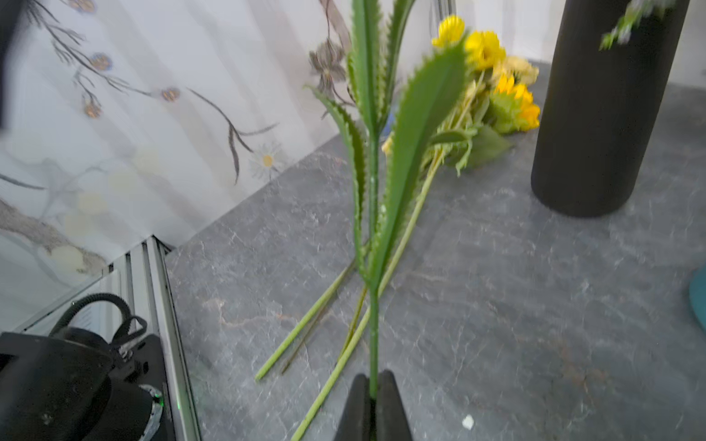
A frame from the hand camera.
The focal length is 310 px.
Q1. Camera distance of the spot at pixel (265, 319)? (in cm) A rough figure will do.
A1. 39 cm.

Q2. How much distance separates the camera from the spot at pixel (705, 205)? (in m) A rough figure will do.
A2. 0.30 m.

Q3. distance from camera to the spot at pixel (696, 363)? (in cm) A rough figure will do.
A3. 22 cm.

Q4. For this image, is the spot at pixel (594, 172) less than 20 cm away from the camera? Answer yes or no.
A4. No.

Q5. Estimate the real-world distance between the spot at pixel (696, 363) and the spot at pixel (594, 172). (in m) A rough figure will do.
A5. 0.16 m.

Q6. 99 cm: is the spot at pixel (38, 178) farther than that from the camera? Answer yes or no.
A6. No.

